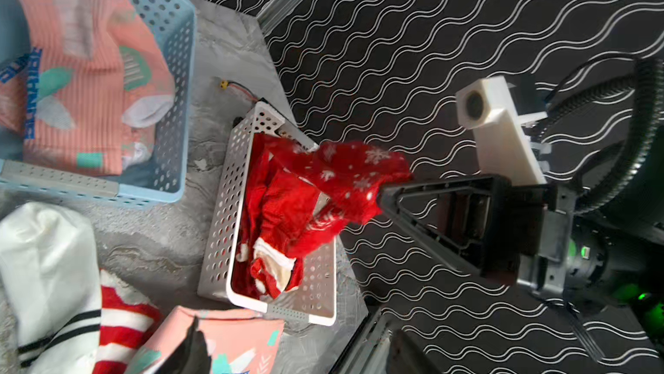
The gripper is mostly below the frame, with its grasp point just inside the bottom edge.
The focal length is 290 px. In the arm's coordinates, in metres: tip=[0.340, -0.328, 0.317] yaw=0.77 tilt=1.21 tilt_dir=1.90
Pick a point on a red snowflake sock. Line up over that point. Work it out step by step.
Red snowflake sock: at (345, 180)
Going straight down, the gripper lands at: (74, 361)
Gap right in the image ≈ 0.095 m
Gap up in the image ≈ 0.118 m
Image right, in the arm's axes = (cos(yaw), sin(yaw)) = (cos(0.77), sin(0.77)) = (0.718, 0.696)
Image up, in the arm's axes = (-sin(yaw), cos(yaw)) = (-0.696, 0.718)
Move = gap right · image right + gap up · image up = 0.095 · (0.718, 0.696) + 0.118 · (-0.696, 0.718) = (-0.014, 0.151) m
Target = tip + move = (0.340, -0.328) + (-0.014, 0.151) = (0.326, -0.177) m
Length of the move = √((-0.014)² + 0.151²) = 0.152 m
Lined up before moving (within 0.02 m)? 0.152 ≥ 0.02, so no
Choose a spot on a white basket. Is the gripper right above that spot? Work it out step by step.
White basket: at (222, 217)
Going straight down, the gripper lands at: (74, 361)
Gap right in the image ≈ 0.125 m
Gap up in the image ≈ 0.167 m
Image right, in the arm's axes = (cos(yaw), sin(yaw)) = (cos(0.77), sin(0.77)) = (0.718, 0.696)
Image up, in the arm's axes = (-sin(yaw), cos(yaw)) = (-0.696, 0.718)
Move = gap right · image right + gap up · image up = 0.125 · (0.718, 0.696) + 0.167 · (-0.696, 0.718) = (-0.026, 0.207) m
Target = tip + move = (0.340, -0.328) + (-0.026, 0.207) = (0.314, -0.121) m
Length of the move = √((-0.026)² + 0.207²) = 0.209 m
Lined up (within 0.02 m)? 0.209 ≥ 0.02, so no
